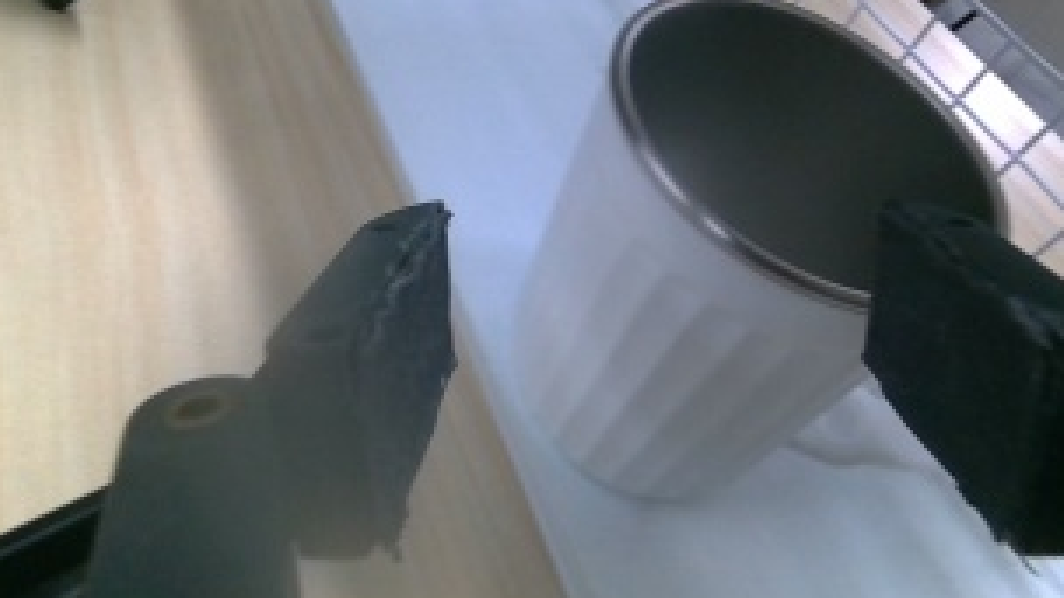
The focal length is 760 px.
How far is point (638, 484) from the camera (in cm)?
19.2
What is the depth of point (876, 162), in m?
0.187
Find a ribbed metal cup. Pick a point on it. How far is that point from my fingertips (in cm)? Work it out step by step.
Where the fingertips would meet: at (653, 253), depth ≈ 11.2 cm
Ribbed metal cup: at (729, 264), depth ≈ 13.1 cm
Ahead = object depth − fingertip depth = 13.1 − 11.2 = 1.9 cm
Right of the fingertips ≈ 1.5 cm
Down from the fingertips ≈ 0.3 cm
Total distance = √(ahead² + right² + down²) = √(1.9² + 1.5² + 0.3²) = 2.4 cm
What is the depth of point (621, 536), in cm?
18.9
